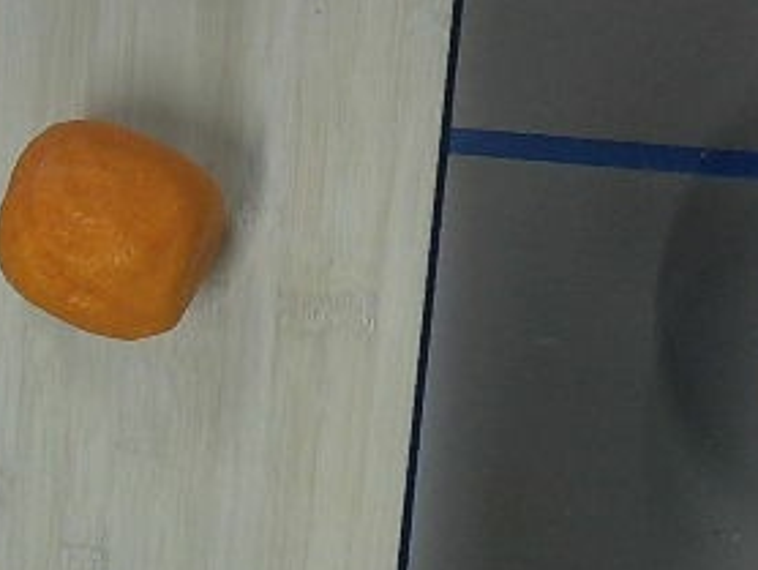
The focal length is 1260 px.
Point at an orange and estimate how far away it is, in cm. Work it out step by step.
Position in the image: (107, 227)
Endpoints: (10, 180), (205, 277)
Size in the image = sqrt((205 - 10)^2 + (277 - 180)^2) = 218 px
Real size ≈ 7.2 cm
Depth = focal length * real size / size in the image = 1260 * 7.2 / 218 = 41.6 cm
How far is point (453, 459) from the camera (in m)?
0.503
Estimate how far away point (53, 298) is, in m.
0.424
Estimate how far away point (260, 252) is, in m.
0.482
